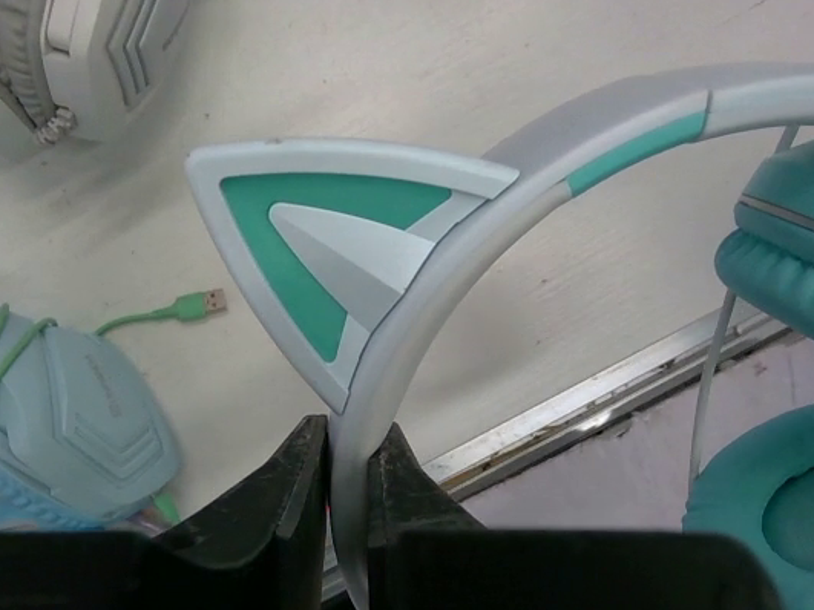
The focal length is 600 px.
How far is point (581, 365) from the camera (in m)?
0.382
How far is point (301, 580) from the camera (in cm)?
9.1
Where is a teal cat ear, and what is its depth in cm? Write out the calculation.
Location: (327, 227)
Edge pixels: (232, 145), (411, 280)
Size in the image = √((411 − 232)² + (280 − 145)²) = 224 px
True size ≈ 3.8 cm
Distance = focal length × true size / size in the image = 600 × 3.8 / 224 = 10.2 cm
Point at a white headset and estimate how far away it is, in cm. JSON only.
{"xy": [20, 68], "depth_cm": 24.4}
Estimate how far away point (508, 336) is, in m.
0.375
